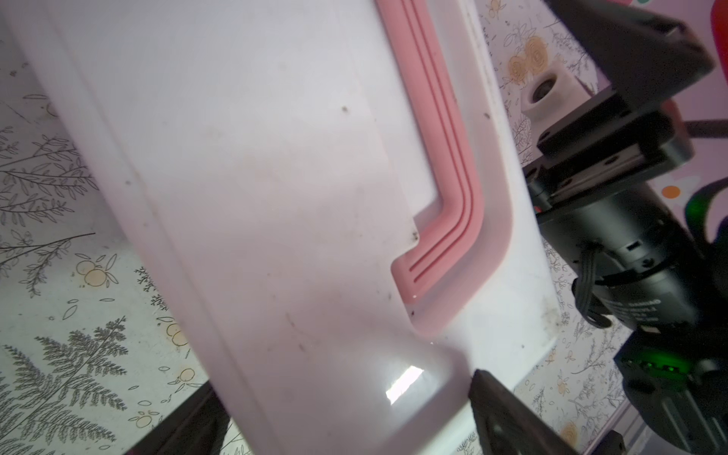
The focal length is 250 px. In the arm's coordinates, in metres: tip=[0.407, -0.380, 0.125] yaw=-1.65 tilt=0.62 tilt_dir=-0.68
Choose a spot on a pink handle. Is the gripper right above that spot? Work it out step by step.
Pink handle: at (448, 237)
Going straight down, the gripper lands at: (352, 383)
Error right in the picture ≈ 0.034 m
Error up in the picture ≈ 0.051 m
Picture right, in the arm's axes = (cos(yaw), sin(yaw)) = (cos(-1.65), sin(-1.65)) = (-0.079, -0.997)
Picture up, in the arm's axes = (-sin(yaw), cos(yaw)) = (0.997, -0.079)
Move = error right × picture right + error up × picture up = 0.034 × (-0.079, -0.997) + 0.051 × (0.997, -0.079) = (0.048, -0.038) m
Goal = tip + move = (0.407, -0.380) + (0.048, -0.038) = (0.455, -0.418) m
Distance to move = √(0.048² + (-0.038)²) = 0.061 m
Lined up (within 0.02 m)? 0.061 ≥ 0.02, so no
